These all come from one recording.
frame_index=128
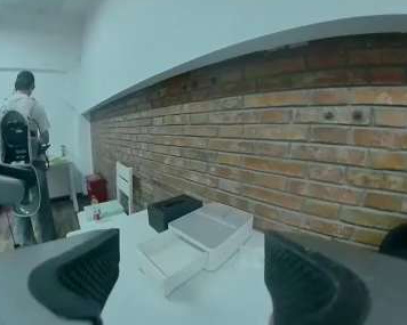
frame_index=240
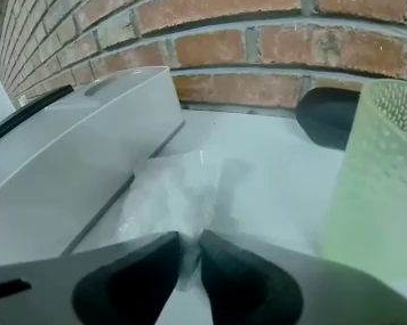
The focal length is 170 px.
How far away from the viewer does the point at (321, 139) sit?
The camera is 0.163 metres from the point at (321, 139).
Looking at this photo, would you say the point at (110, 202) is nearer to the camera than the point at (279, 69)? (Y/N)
Y
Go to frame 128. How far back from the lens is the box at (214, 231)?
I'd say 0.539 metres.
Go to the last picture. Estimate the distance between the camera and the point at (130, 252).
That's 0.076 metres.
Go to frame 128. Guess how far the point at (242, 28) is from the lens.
The depth is 0.430 metres.
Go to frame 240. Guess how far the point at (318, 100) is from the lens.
It's roughly 0.150 metres from the lens.
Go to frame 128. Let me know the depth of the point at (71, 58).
The point at (71, 58) sits about 1.975 metres away.
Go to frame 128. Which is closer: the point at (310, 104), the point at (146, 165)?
The point at (310, 104) is nearer.
